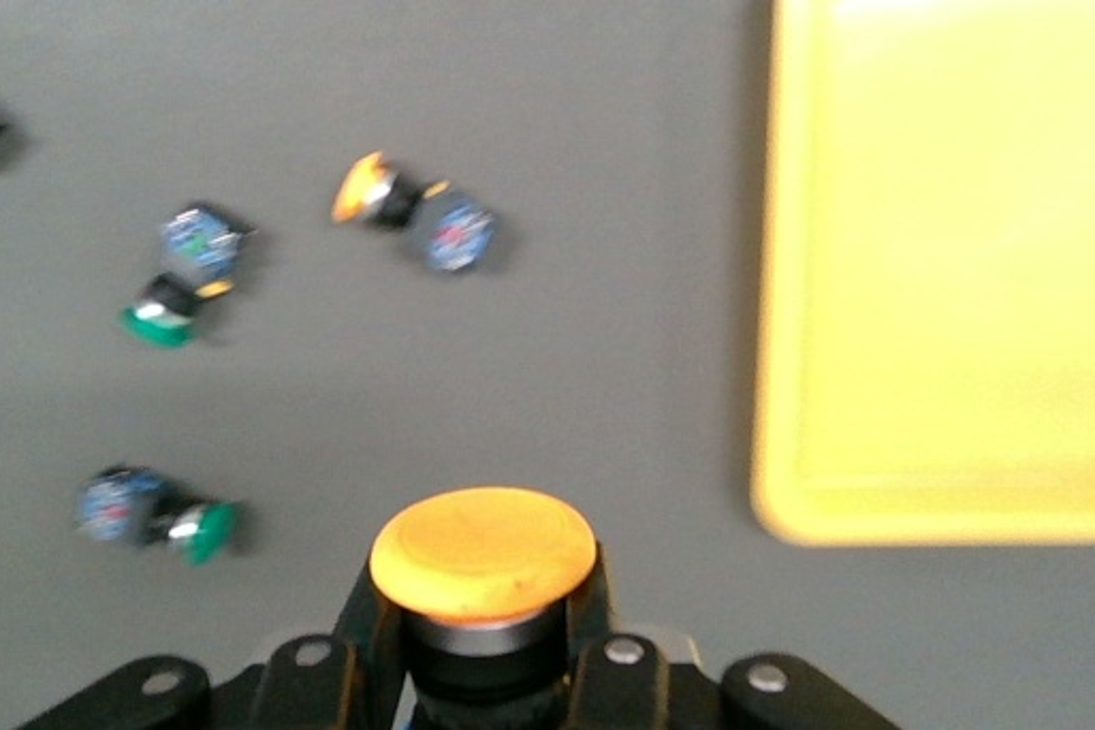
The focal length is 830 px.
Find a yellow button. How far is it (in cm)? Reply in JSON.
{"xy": [481, 560], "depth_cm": 13.7}
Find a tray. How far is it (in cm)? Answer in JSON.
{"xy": [989, 223], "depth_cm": 45.5}
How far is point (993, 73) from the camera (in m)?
0.437
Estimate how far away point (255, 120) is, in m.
0.460
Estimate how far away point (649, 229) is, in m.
0.465
